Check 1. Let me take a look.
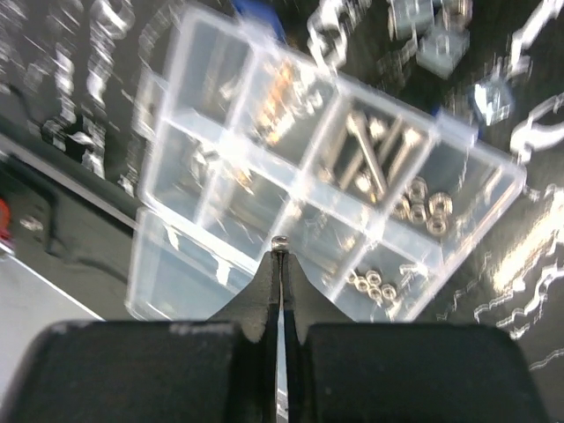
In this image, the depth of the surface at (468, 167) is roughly 8.0in.
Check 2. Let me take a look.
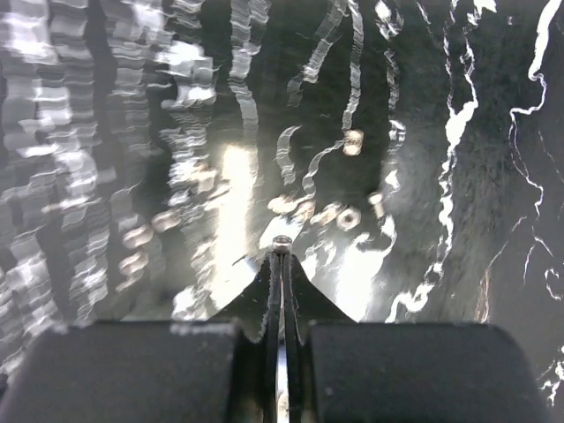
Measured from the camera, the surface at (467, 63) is 8.2in away.
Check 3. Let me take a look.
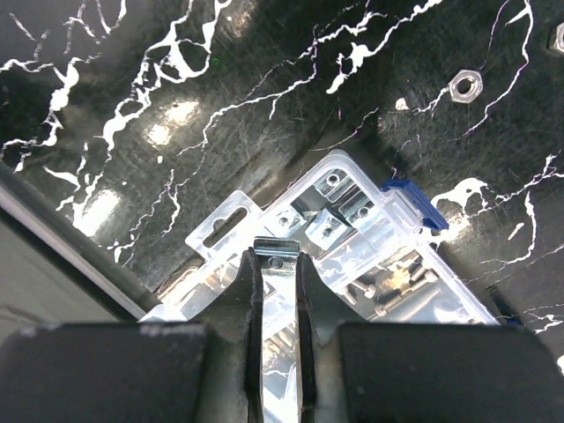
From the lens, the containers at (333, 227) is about 7.5in away.
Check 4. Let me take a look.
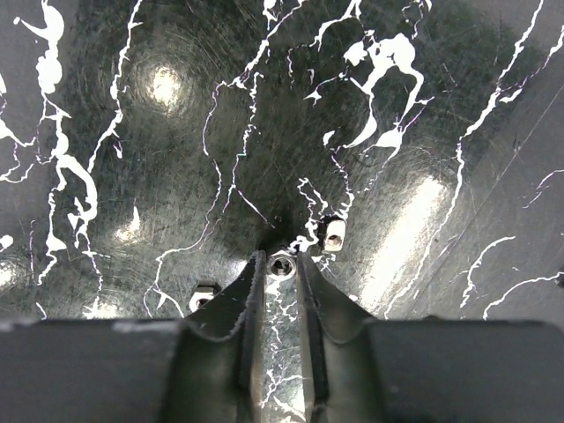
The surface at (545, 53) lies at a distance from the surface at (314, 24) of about 3.3in.
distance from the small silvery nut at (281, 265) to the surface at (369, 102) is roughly 3.0in
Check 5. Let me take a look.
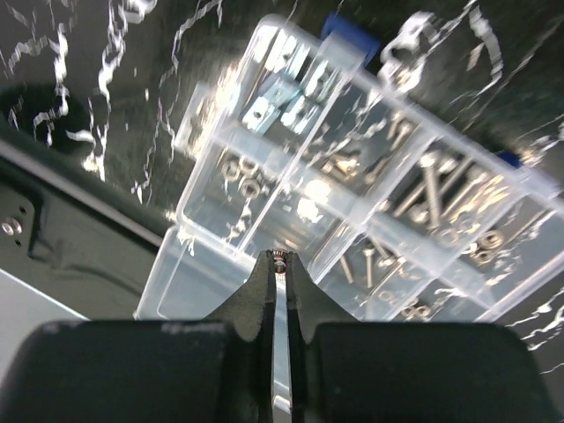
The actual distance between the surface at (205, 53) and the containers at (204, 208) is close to 4.0in.
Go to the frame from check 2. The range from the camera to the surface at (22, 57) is 10.6in.
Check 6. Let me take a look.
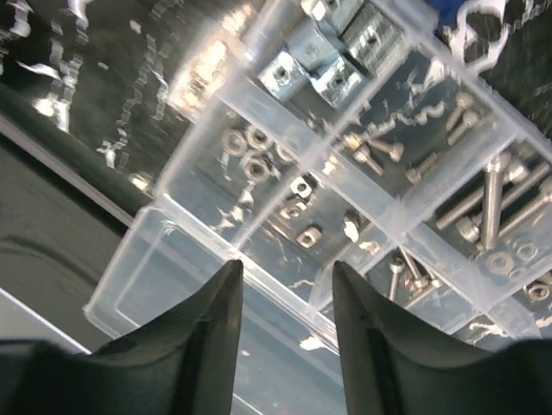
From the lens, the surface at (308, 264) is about 9.5in away.
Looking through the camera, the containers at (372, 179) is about 8.1in away.
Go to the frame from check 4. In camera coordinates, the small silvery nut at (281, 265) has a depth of 6.0in.
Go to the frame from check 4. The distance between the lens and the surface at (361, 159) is 5.3in.
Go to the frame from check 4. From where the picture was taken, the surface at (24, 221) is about 5.7in away.
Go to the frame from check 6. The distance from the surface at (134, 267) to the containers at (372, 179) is 6.2in.
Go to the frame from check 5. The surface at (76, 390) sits 1.2in from the camera.
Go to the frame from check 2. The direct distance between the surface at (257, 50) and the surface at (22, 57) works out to 7.5in.
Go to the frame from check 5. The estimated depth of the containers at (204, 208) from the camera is 9.9in.
